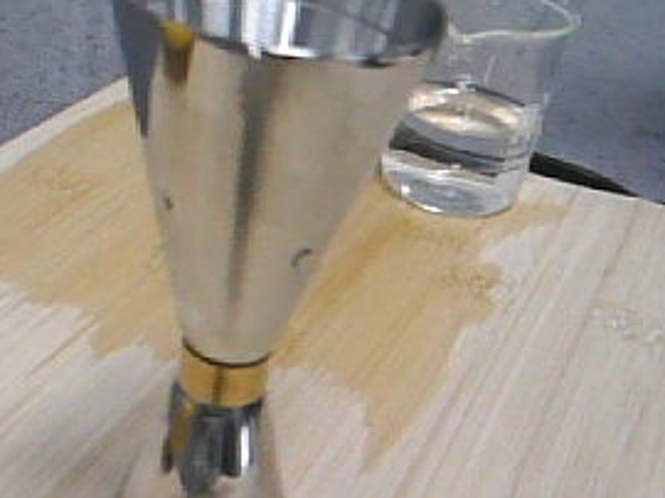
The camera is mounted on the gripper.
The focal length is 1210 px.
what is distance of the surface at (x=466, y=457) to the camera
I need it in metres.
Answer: Approximately 0.275 m.
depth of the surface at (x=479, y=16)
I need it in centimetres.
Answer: Approximately 37.6 cm.
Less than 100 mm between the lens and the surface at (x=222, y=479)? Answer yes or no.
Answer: No.
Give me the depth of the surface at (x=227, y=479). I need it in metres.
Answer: Approximately 0.202 m.
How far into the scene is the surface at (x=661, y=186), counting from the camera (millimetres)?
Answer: Approximately 472 mm.
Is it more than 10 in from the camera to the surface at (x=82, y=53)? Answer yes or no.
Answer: Yes.
